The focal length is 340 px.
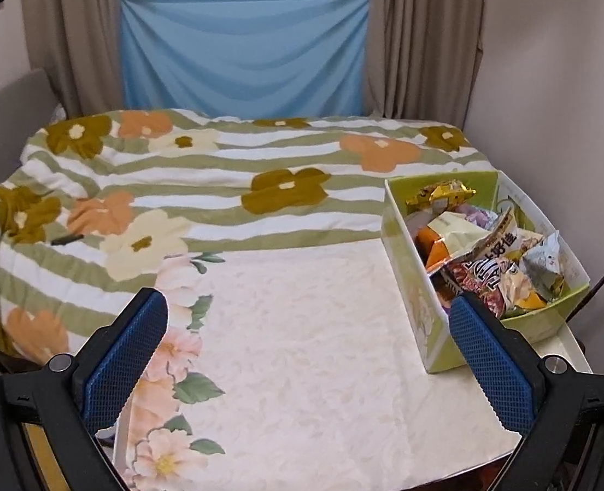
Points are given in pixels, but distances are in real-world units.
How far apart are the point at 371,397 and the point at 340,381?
0.047 m

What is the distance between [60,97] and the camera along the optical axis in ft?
4.089

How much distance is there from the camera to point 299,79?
154.5 cm

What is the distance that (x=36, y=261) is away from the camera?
72.9 centimetres

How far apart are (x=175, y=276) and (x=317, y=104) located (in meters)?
1.380

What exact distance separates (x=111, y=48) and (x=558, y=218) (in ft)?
6.564

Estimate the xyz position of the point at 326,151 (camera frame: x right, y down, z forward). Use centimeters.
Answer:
(8.7, -33.1, 115.9)

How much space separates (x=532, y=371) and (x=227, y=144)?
1250mm

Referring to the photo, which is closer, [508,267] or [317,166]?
[508,267]

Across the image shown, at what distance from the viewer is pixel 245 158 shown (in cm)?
113.8

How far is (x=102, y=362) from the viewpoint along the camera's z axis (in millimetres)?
73

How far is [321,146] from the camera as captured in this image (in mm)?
1182

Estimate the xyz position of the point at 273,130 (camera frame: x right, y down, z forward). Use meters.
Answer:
(-0.118, -0.457, 1.287)

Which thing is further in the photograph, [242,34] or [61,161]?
[242,34]

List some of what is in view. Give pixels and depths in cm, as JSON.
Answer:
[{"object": "striped floral blanket", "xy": [212, 185], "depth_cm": 105.1}]

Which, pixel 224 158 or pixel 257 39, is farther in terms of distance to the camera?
pixel 257 39

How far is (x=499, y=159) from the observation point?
1286 mm

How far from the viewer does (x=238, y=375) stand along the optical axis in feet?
1.405
